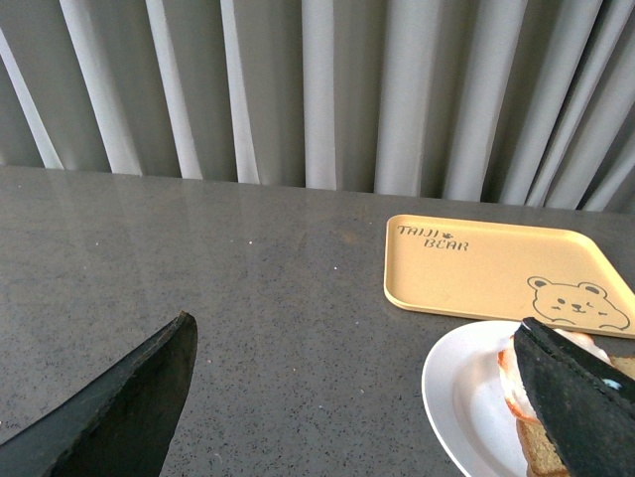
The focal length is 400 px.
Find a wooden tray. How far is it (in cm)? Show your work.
Pixel: (481, 270)
Endpoints: (385, 257), (628, 287)
Size in pixels = √((628 − 385)² + (287 − 257)²) = 245 px
True size ≈ 30.5 cm
Depth = focal length × true size / size in pixels = 400 × 30.5 / 245 = 49.8 cm
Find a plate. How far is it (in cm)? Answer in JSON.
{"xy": [472, 421], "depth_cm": 34.3}
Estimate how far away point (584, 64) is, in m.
0.556
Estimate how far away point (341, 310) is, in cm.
46.3
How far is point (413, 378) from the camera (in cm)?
38.7
